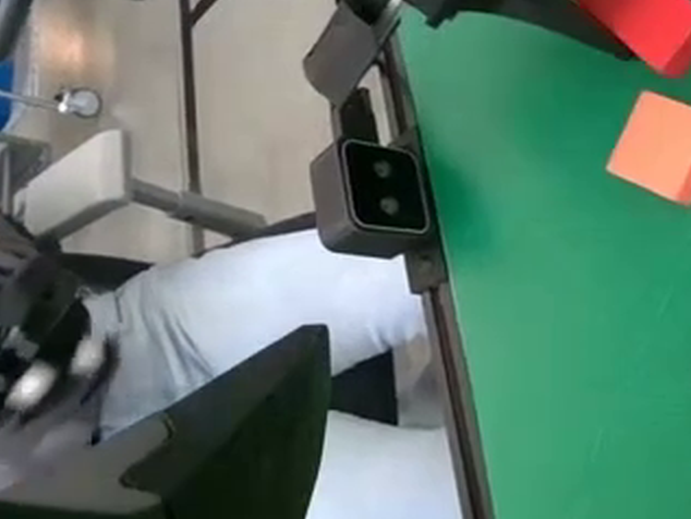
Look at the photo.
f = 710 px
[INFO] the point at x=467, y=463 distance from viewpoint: 12 inches
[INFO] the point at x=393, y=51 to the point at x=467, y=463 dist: 8 inches
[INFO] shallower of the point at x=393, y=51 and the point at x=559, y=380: the point at x=559, y=380
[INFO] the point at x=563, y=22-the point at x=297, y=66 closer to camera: the point at x=563, y=22
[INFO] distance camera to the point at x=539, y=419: 11 inches
